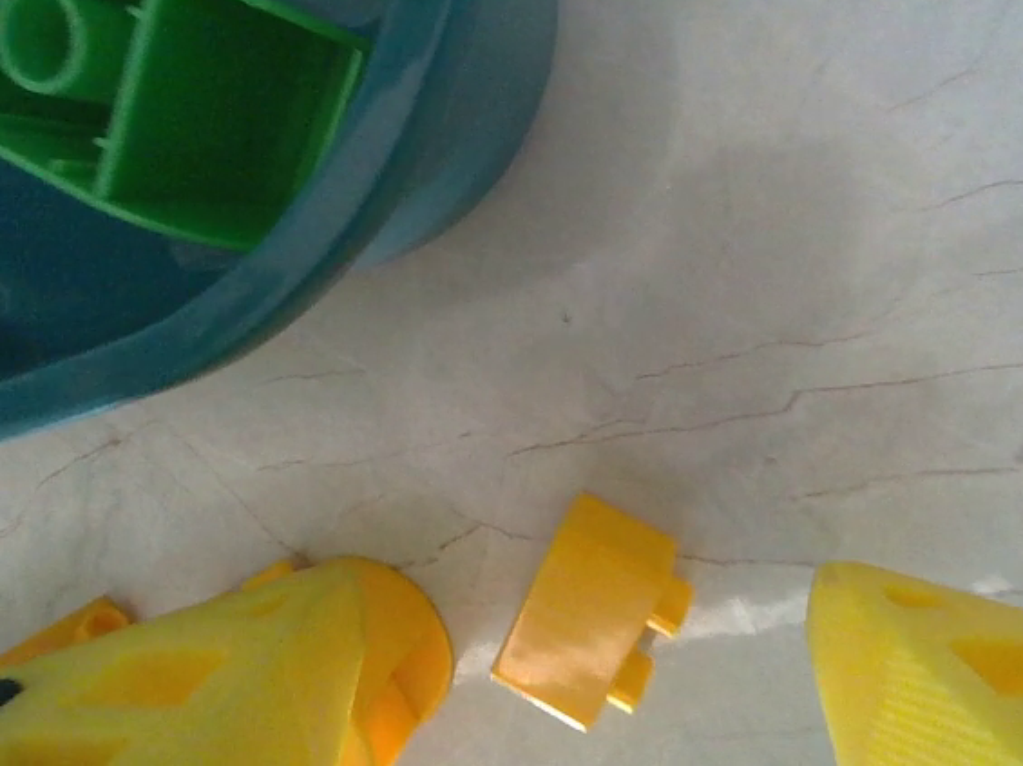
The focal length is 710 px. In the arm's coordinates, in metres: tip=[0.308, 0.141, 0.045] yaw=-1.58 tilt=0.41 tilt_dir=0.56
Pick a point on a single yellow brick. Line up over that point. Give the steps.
Single yellow brick: pixel (583, 631)
Where the gripper would land: (610, 541)
Offset right in the picture: about -0.005 m
Offset up in the picture: about -0.015 m
Picture right, in the arm's axes = (cos(yaw), sin(yaw)) = (cos(-1.58), sin(-1.58)) = (-0.009, -1.000)
Picture up, in the arm's axes = (-sin(yaw), cos(yaw)) = (1.000, -0.009)
Move = offset right * picture right + offset up * picture up = -0.005 * (-0.009, -1.000) + (-0.015) * (1.000, -0.009) = (-0.015, 0.005) m
Target = tip + move = (0.308, 0.141) + (-0.015, 0.005) = (0.293, 0.146) m
Length of the move = sqrt((-0.015)^2 + 0.005^2) = 0.016 m
Lined up already (within 0.02 m)? 0.016 < 0.02, so yes
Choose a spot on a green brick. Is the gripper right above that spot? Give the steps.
Green brick: pixel (163, 96)
Where the gripper would land: (610, 541)
Offset right in the picture: about -0.050 m
Offset up in the picture: about 0.066 m
Picture right, in the arm's axes = (cos(yaw), sin(yaw)) = (cos(-1.58), sin(-1.58)) = (-0.009, -1.000)
Picture up, in the arm's axes = (-sin(yaw), cos(yaw)) = (1.000, -0.009)
Move = offset right * picture right + offset up * picture up = -0.050 * (-0.009, -1.000) + 0.066 * (1.000, -0.009) = (0.066, 0.049) m
Target = tip + move = (0.308, 0.141) + (0.066, 0.049) = (0.374, 0.190) m
Length of the move = sqrt(0.066^2 + 0.049^2) = 0.082 m
Lined up (within 0.02 m)? 0.082 >= 0.02, so no
